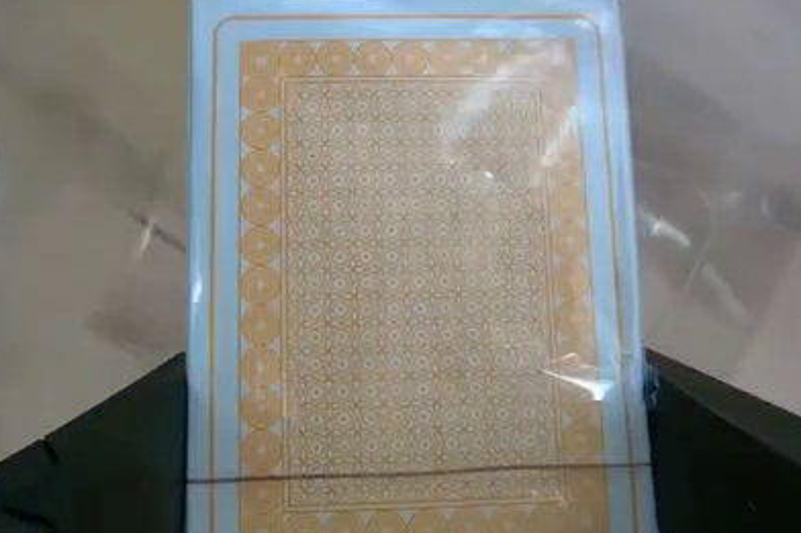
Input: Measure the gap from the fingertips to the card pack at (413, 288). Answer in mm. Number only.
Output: 24
